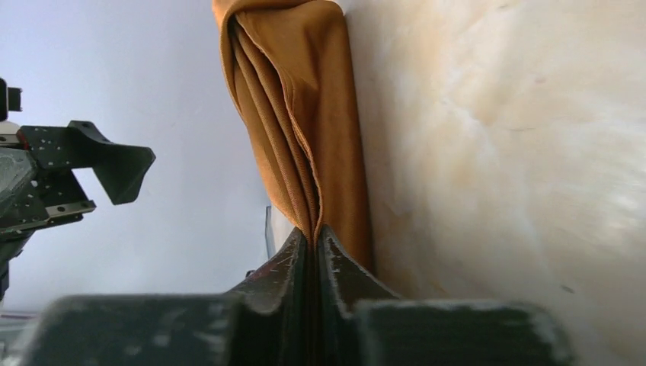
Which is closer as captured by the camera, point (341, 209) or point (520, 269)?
point (520, 269)

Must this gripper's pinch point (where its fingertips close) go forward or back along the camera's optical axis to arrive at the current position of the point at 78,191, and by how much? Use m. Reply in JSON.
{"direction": "forward", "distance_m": 0.171}

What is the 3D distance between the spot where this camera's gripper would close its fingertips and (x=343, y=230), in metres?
0.013

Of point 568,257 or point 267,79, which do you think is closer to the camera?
point 568,257

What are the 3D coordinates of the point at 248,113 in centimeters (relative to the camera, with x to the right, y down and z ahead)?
(-3.5, -3.4, 15.7)

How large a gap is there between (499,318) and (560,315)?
0.173 ft

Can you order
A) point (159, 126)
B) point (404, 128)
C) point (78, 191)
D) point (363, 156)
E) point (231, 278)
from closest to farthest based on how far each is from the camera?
point (404, 128) → point (363, 156) → point (78, 191) → point (159, 126) → point (231, 278)

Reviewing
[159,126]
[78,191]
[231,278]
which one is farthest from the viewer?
[231,278]

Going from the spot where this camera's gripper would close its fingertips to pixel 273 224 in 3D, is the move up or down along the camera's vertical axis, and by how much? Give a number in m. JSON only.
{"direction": "down", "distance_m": 0.056}

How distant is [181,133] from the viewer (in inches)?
24.08

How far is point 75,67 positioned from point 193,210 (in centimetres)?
32.1

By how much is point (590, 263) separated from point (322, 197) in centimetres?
9.1

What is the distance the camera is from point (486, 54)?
3.58 inches

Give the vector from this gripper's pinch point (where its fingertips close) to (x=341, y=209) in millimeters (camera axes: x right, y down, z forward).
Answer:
(12, -9, 5)

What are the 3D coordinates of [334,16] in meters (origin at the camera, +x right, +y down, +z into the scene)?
(0.006, -0.094, 0.183)

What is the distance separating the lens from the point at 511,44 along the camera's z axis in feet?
0.269

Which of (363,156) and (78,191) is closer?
(363,156)

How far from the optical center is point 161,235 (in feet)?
2.313

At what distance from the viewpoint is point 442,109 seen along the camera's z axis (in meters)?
0.111

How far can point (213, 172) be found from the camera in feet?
2.175

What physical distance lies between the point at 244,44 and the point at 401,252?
12.1 cm

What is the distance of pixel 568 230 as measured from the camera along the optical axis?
0.068 meters

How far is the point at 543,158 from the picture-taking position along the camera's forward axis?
0.074m

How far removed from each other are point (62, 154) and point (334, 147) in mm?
301

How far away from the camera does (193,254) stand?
0.746m

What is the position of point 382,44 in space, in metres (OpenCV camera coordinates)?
(0.028, -0.067, 0.156)

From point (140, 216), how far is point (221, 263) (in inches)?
8.18
